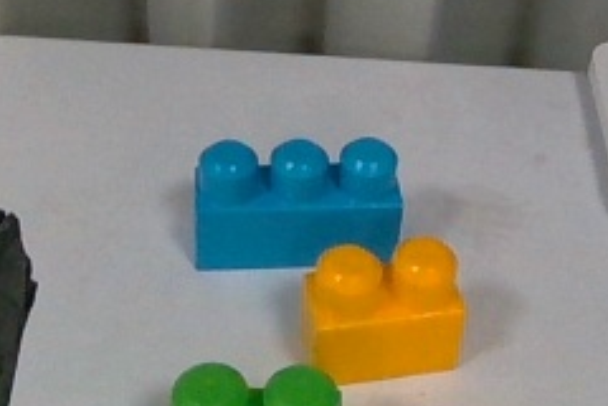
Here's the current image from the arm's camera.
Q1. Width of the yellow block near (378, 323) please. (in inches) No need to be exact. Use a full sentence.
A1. The yellow block near (378, 323) measures 3 in across.

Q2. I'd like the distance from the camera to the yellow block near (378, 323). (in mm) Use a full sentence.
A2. Relative to the camera, the yellow block near (378, 323) sits at a depth of 414 mm.

